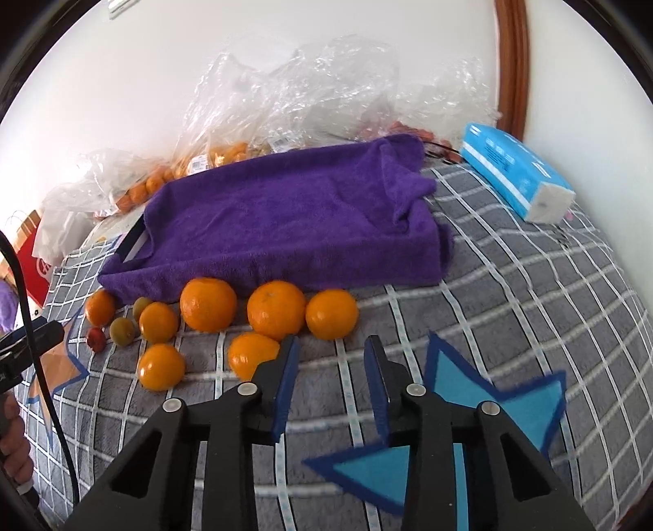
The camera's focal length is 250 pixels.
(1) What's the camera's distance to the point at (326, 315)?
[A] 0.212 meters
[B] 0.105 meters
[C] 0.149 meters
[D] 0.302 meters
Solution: [C]
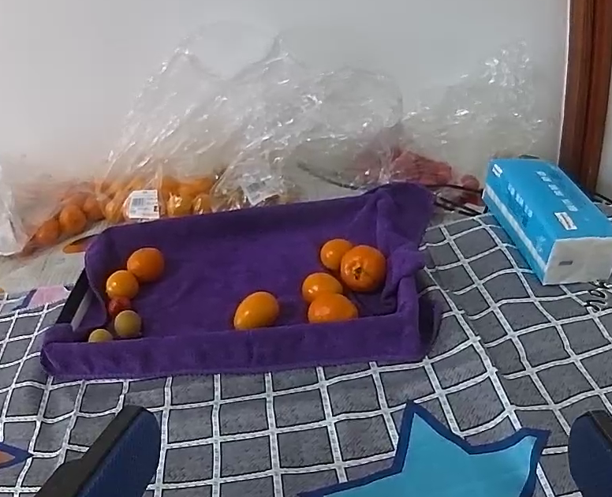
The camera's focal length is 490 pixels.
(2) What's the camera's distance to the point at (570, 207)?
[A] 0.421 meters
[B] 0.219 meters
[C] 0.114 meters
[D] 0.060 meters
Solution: [A]
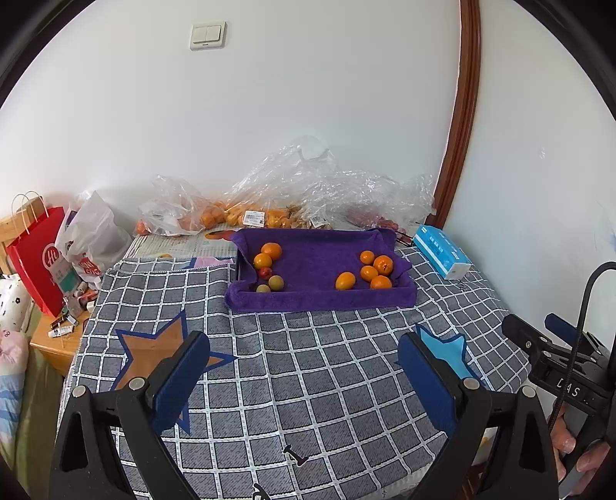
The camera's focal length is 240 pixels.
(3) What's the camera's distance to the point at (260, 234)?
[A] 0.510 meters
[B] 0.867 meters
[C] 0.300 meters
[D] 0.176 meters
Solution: [A]
